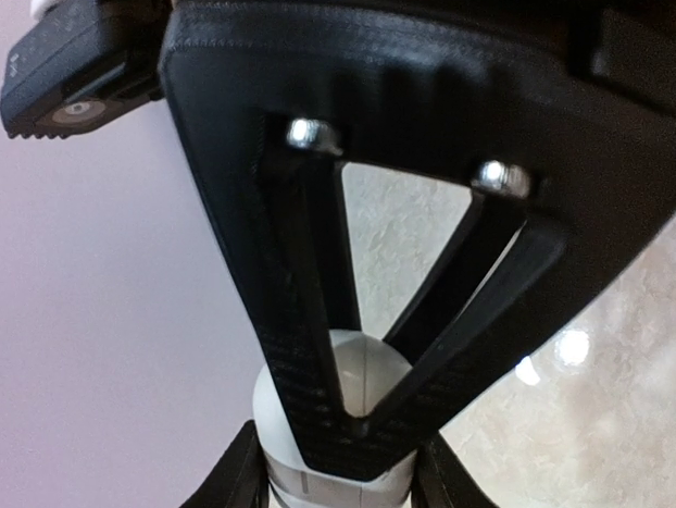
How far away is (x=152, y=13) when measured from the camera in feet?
0.235

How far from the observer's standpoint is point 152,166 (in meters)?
0.410

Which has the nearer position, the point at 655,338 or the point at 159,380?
the point at 655,338

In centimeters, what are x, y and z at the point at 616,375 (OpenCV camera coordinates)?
(23.4, 10.3, 23.8)

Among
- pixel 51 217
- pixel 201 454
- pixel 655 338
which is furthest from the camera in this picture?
pixel 201 454

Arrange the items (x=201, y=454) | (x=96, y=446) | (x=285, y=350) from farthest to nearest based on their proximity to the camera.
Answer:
(x=201, y=454), (x=96, y=446), (x=285, y=350)

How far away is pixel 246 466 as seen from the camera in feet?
0.229

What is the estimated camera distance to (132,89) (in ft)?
0.271

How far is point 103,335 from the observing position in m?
0.371

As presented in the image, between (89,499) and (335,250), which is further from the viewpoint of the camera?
(89,499)

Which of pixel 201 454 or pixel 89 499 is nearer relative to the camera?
pixel 89 499

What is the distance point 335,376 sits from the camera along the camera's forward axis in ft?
0.201

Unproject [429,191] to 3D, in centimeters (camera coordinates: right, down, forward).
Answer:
(10.8, -7.3, 42.3)

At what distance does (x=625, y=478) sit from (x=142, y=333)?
0.529m

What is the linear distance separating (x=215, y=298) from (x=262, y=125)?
472 millimetres

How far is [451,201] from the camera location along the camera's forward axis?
0.398m

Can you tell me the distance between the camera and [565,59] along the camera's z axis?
2.8 cm

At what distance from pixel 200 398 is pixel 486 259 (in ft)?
1.589

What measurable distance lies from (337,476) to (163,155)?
44.5 centimetres

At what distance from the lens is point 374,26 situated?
32 mm

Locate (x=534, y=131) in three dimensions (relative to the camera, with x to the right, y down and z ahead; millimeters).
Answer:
(20, -13, 33)

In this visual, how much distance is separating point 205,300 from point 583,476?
47.2 cm

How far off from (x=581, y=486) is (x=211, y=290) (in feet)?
1.566
